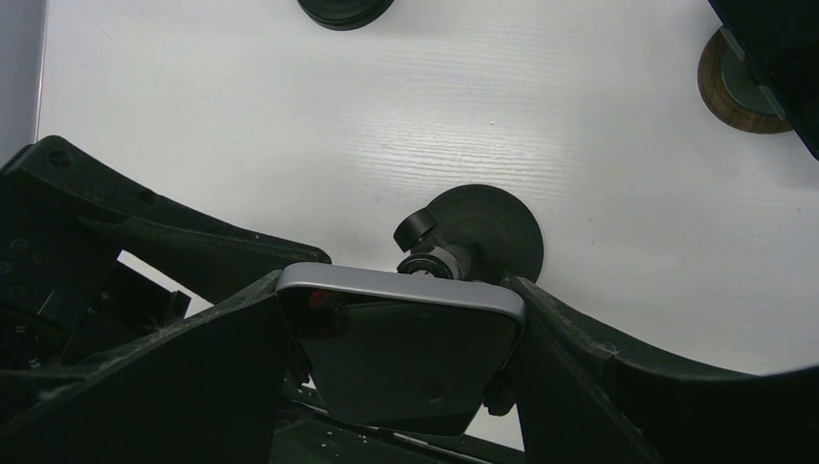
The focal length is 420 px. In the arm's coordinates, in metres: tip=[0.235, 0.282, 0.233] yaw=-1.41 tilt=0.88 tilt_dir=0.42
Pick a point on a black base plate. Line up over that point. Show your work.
Black base plate: pixel (487, 222)
Going straight down, the gripper lands at: (399, 281)
Offset right in the image ≈ 0.010 m
Offset up in the image ≈ 0.020 m
Image right, in the arm's axes = (cos(yaw), sin(yaw)) = (cos(-1.41), sin(-1.41)) = (0.160, -0.987)
Image up, in the arm's axes = (-sin(yaw), cos(yaw)) = (0.987, 0.160)
Move = offset right × image right + offset up × image up = 0.010 × (0.160, -0.987) + 0.020 × (0.987, 0.160) = (0.021, -0.007) m
Goal = tip + move = (0.235, 0.282) + (0.021, -0.007) = (0.256, 0.275) m
Distance to move = √(0.021² + (-0.007)²) = 0.022 m
Lined up already (within 0.02 m)? 0.022 ≥ 0.02, so no
